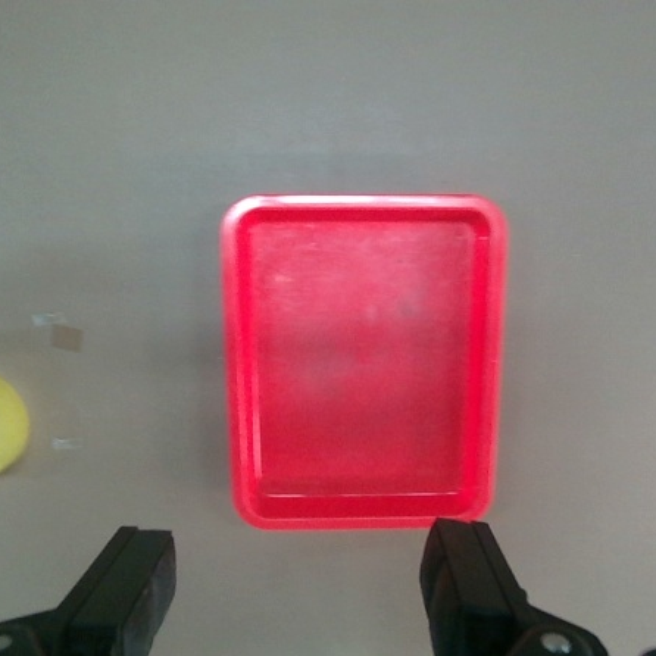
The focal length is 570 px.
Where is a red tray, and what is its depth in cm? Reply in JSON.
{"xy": [366, 300], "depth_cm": 56.8}
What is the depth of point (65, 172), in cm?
53.9
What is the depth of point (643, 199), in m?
0.553
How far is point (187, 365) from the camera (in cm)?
58.0
